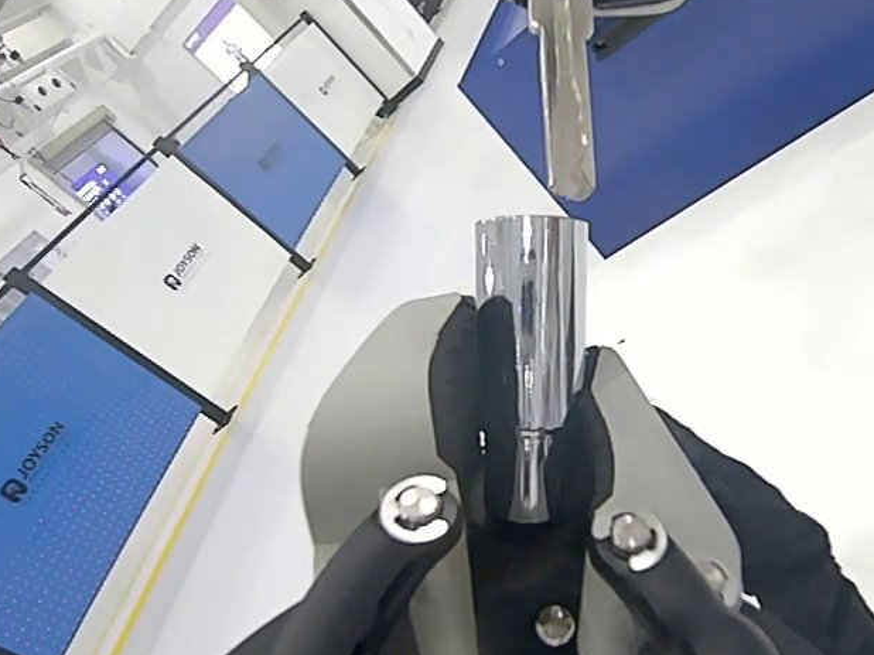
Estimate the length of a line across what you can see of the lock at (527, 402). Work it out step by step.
Physical size ≈ 5.1 cm
Opposite edges: (525, 519), (532, 215)
Size in the image = √((532 - 525)² + (519 - 215)²) = 304 px
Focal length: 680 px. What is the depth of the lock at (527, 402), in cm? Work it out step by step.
Distance = focal length × physical size / size in the image = 680 × 5.1 / 304 = 11.4 cm
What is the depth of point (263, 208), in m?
4.44
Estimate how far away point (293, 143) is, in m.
4.93
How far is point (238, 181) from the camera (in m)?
4.34
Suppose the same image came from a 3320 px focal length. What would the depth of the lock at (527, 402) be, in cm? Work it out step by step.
Distance = focal length × physical size / size in the image = 3320 × 5.1 / 304 = 55.7 cm
